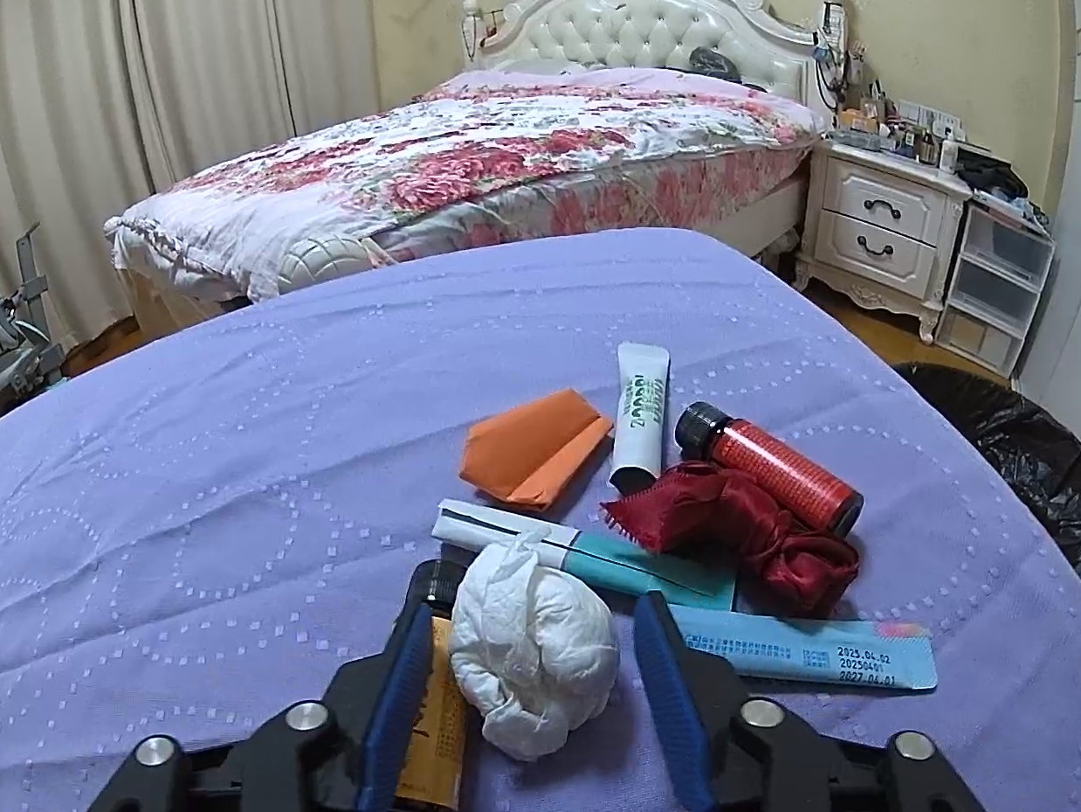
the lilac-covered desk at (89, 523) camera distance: 195 mm
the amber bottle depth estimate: 110 mm
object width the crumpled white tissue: 37 mm
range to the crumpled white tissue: 108 mm
